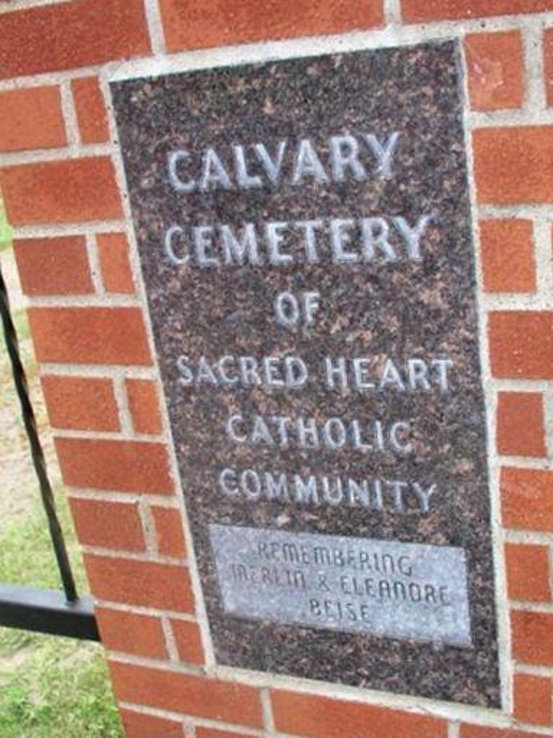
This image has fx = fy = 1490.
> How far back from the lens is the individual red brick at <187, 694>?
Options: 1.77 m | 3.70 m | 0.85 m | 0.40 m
1.77 m
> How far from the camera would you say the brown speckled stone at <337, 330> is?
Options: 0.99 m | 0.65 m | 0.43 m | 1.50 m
1.50 m
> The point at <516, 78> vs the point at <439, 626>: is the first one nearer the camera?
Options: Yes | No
Yes
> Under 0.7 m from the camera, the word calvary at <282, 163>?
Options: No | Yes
No
